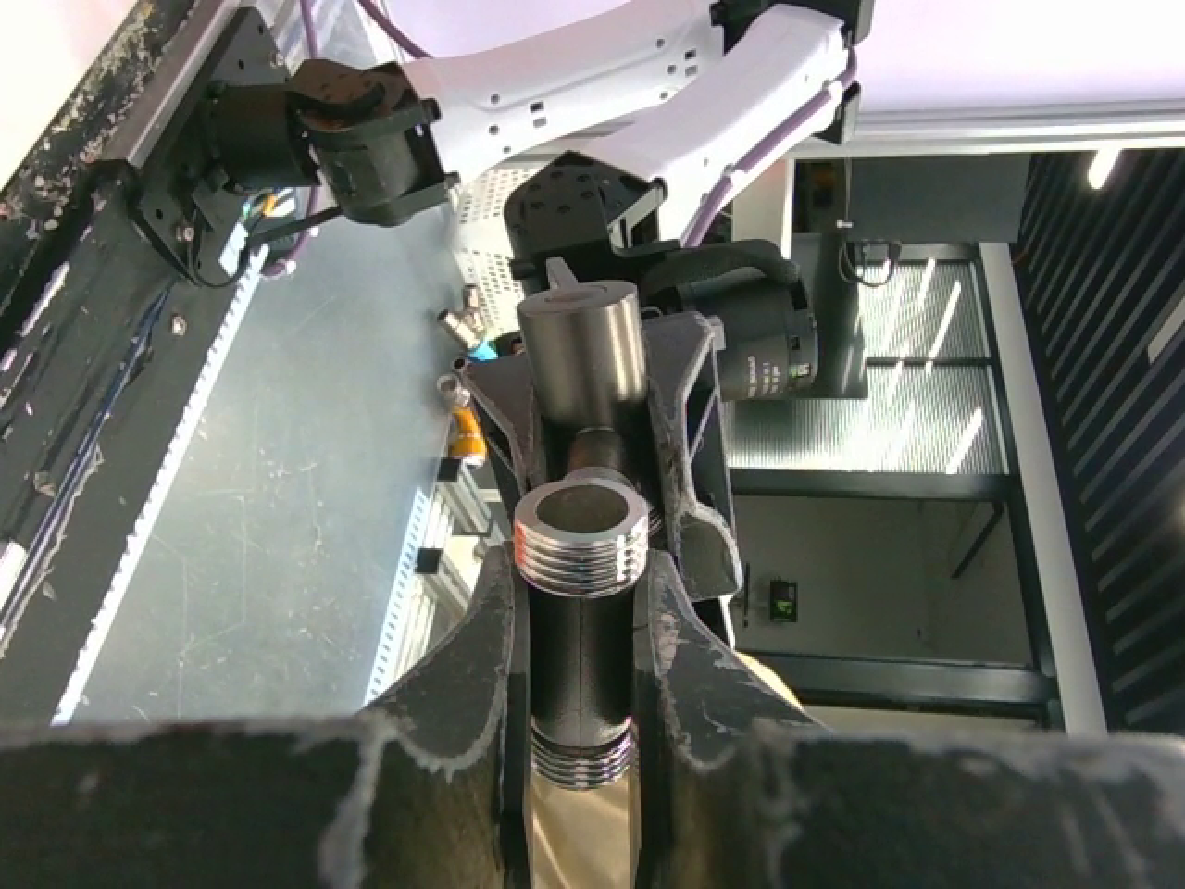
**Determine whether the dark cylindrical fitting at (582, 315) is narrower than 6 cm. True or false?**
true

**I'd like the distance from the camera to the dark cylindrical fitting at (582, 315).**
183 mm

